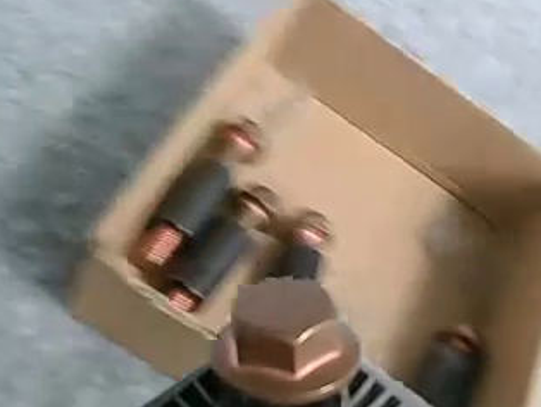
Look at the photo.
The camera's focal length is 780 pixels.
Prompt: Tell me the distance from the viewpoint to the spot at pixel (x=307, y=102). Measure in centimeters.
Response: 36.8 centimeters

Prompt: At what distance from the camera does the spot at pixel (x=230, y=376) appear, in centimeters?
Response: 11.2 centimeters

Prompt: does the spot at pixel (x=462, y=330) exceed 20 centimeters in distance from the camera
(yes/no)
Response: Yes

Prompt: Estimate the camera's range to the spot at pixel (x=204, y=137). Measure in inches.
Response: 12.4 inches

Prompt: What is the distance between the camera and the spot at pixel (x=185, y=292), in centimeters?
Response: 27.5 centimeters

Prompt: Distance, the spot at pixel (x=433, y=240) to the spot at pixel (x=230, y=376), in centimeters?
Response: 26.0 centimeters

